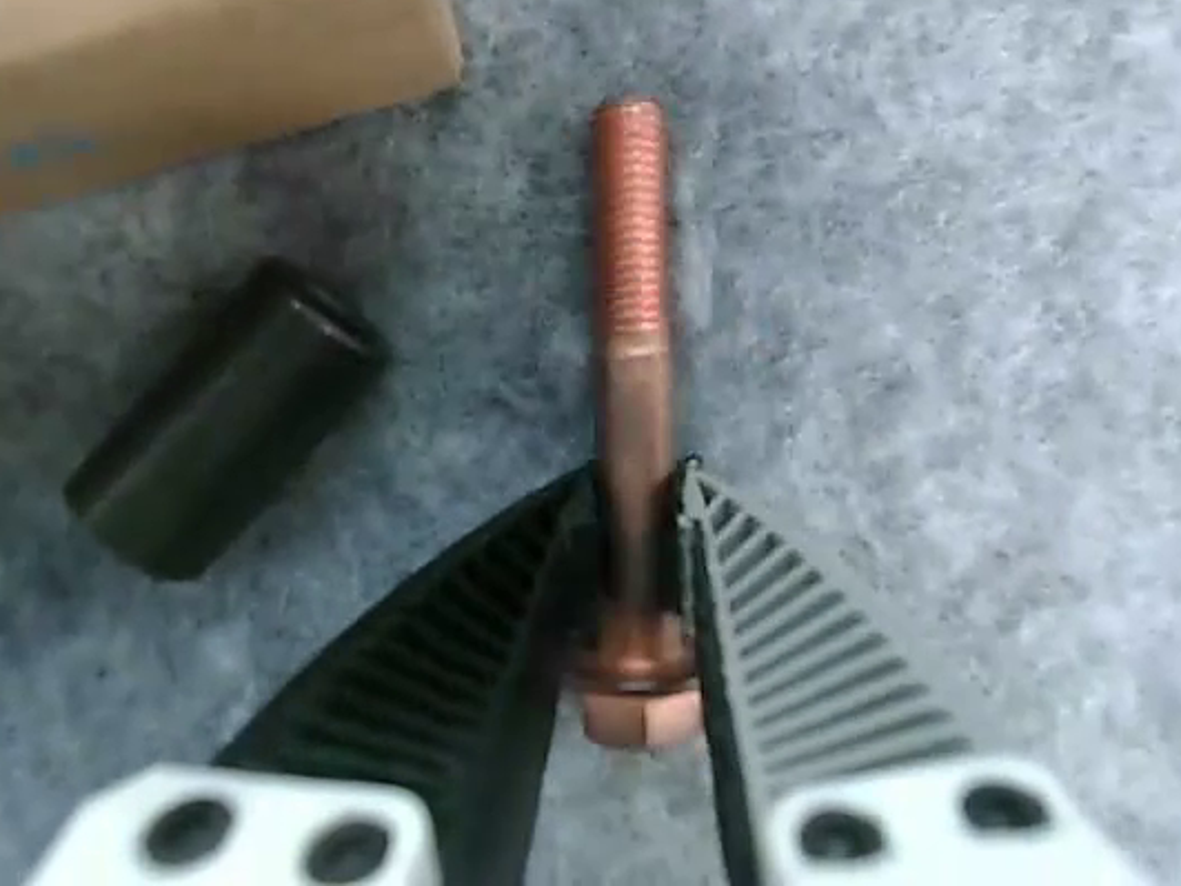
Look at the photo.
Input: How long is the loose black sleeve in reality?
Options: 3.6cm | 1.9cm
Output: 3.6cm
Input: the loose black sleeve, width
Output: 1.8cm
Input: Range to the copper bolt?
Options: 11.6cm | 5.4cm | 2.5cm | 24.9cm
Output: 11.6cm
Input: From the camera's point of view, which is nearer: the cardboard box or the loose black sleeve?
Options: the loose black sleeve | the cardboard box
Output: the cardboard box
